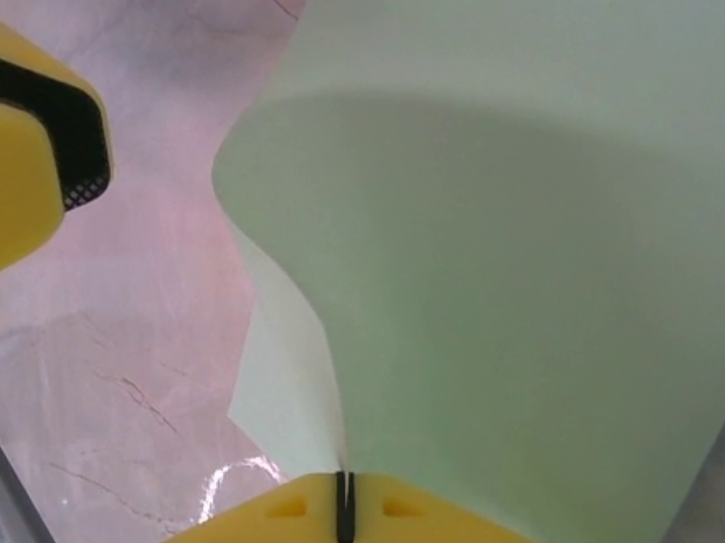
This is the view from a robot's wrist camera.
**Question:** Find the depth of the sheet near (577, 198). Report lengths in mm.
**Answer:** 96 mm.

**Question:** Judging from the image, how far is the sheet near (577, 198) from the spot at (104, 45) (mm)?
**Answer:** 157 mm.

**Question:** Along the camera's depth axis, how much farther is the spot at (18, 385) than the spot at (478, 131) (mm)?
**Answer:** 158 mm.

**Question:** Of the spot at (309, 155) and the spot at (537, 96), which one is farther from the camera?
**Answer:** The spot at (309, 155).

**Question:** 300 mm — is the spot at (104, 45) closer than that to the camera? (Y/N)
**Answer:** Y.

